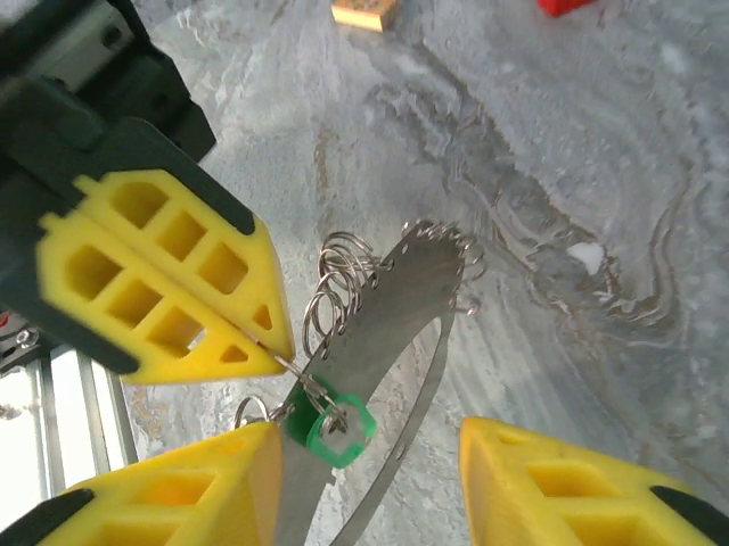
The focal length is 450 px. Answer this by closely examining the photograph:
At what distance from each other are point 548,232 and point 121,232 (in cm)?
24.2

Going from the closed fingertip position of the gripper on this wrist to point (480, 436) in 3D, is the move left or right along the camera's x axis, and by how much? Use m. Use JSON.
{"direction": "right", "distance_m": 0.020}

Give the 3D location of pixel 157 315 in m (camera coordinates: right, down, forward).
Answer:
(-0.049, 0.010, 0.105)

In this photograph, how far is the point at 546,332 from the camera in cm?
24.5

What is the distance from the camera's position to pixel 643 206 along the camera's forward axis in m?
0.267

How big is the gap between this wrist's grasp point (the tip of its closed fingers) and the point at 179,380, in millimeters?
48

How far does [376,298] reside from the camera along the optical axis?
5.88 inches

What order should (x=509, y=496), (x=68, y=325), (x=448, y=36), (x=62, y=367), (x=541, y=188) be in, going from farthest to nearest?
(x=448, y=36) → (x=62, y=367) → (x=541, y=188) → (x=68, y=325) → (x=509, y=496)

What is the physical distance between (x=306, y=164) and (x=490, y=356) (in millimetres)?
205

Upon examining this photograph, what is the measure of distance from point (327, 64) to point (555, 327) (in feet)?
1.019

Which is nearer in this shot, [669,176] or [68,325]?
[68,325]

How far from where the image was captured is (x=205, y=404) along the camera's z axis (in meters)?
0.272

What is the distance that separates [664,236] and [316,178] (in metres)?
0.234

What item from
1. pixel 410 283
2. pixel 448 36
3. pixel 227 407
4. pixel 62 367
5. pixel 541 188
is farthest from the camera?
pixel 448 36

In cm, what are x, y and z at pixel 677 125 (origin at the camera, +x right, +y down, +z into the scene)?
(20.4, -9.7, 28.9)

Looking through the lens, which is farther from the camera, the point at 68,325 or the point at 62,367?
the point at 62,367

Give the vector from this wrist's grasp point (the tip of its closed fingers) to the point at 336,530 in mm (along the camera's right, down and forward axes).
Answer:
(-16, 94, 129)

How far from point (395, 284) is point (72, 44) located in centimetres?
11.4

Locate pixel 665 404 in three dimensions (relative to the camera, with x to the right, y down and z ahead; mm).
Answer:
(146, 64, 214)

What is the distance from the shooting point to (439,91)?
0.357 metres

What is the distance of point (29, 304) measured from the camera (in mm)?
96

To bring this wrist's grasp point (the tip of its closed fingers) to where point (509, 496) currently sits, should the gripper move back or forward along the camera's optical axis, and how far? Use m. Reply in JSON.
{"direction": "back", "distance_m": 0.030}

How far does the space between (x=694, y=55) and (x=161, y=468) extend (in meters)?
0.406

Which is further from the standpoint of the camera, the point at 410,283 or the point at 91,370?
the point at 91,370

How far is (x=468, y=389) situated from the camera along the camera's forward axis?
240 millimetres

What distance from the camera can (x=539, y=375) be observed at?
23.5 cm

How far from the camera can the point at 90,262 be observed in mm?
104
